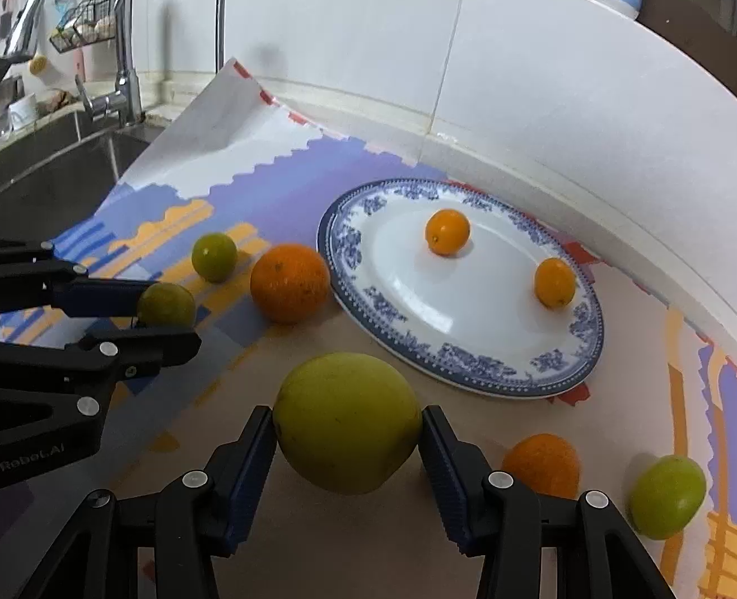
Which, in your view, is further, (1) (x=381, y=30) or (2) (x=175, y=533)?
(1) (x=381, y=30)

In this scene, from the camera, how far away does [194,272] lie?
7.81 inches

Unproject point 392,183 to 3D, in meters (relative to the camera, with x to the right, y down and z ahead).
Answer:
(0.022, -0.102, 0.291)

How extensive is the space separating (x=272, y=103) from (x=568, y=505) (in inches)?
17.55

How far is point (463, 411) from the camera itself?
0.535ft

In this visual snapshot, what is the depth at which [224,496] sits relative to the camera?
62 mm

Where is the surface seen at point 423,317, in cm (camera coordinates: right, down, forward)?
(3.2, 1.0, 19.9)

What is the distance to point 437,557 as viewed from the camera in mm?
112

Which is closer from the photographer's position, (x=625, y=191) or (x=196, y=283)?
(x=196, y=283)

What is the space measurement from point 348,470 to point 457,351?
0.105 metres

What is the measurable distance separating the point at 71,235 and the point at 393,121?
1.088ft

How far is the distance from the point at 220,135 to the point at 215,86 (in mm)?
62

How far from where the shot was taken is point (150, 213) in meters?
0.237

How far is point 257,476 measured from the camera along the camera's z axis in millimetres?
81

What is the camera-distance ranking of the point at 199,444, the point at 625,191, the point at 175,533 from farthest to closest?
the point at 625,191 → the point at 199,444 → the point at 175,533

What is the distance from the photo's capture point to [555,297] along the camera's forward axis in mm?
218

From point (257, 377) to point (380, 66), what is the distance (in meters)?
0.334

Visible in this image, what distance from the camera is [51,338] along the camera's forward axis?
0.141 meters

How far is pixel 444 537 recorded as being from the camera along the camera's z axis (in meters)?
0.118

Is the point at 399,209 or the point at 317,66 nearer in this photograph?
the point at 399,209

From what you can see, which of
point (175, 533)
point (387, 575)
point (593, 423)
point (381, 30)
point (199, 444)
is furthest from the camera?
point (381, 30)

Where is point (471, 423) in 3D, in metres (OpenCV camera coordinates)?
(0.052, 0.061, 0.159)

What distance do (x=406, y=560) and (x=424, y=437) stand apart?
0.061m
